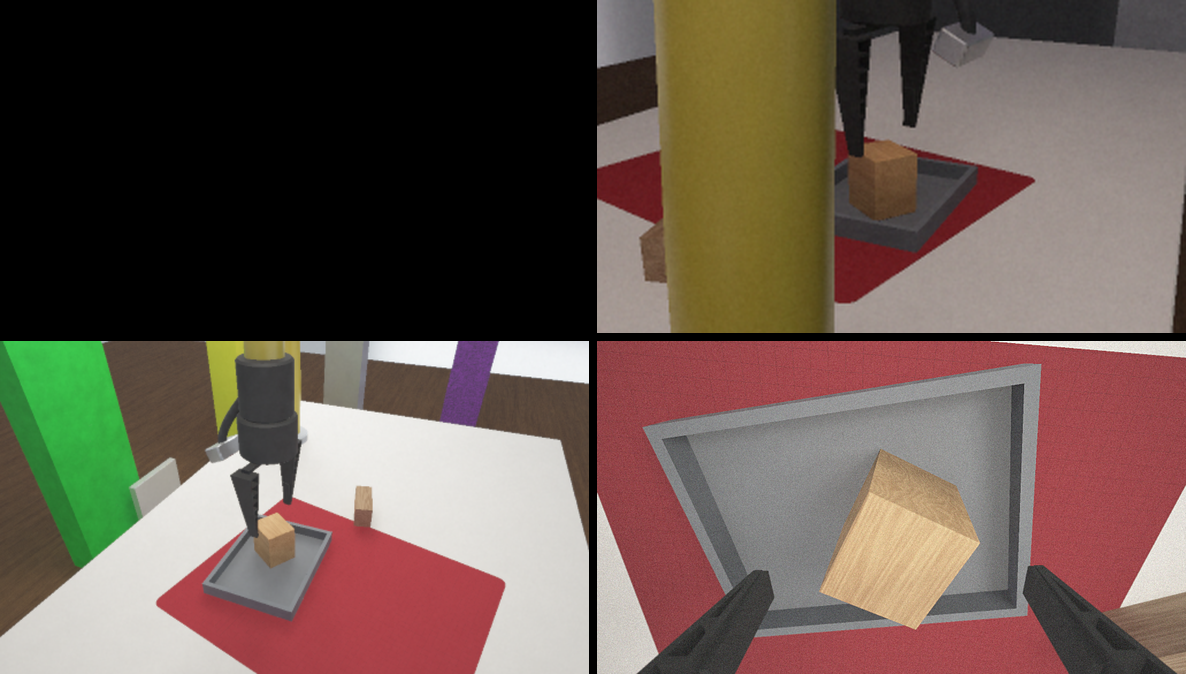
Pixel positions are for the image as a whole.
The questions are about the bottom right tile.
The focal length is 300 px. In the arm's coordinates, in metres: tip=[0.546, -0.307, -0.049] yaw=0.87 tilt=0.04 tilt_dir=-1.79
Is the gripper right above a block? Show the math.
Block: pixel (900, 543)
Where the gripper would land: (898, 563)
Gap right in the picture ≈ 0.002 m
Gap up in the picture ≈ 0.011 m
Picture right, in the arm's axes = (cos(yaw), sin(yaw)) = (cos(0.87), sin(0.87)) = (0.645, 0.764)
Picture up, in the arm's axes = (-sin(yaw), cos(yaw)) = (-0.764, 0.645)
Move = gap right × picture right + gap up × picture up = 0.002 × (0.645, 0.764) + 0.011 × (-0.764, 0.645) = (-0.007, 0.009) m
Target = tip + move = (0.546, -0.307) + (-0.007, 0.009) = (0.539, -0.298) m
Length of the move = √((-0.007)² + 0.009²) = 0.011 m
Lined up (within 0.02 m)? 0.011 < 0.02, so yes
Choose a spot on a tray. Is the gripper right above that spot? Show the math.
Tray: pixel (822, 469)
Where the gripper would land: (898, 563)
Gap right in the picture ≈ -0.043 m
Gap up in the picture ≈ 0.020 m
Picture right, in the arm's axes = (cos(yaw), sin(yaw)) = (cos(0.87), sin(0.87)) = (0.645, 0.764)
Picture up, in the arm's axes = (-sin(yaw), cos(yaw)) = (-0.764, 0.645)
Move = gap right × picture right + gap up × picture up = -0.043 × (0.645, 0.764) + 0.020 × (-0.764, 0.645) = (-0.043, -0.020) m
Target = tip + move = (0.546, -0.307) + (-0.043, -0.020) = (0.503, -0.327) m
Length of the move = √((-0.043)² + (-0.020)²) = 0.047 m
Lined up (within 0.02 m)? 0.047 ≥ 0.02, so no
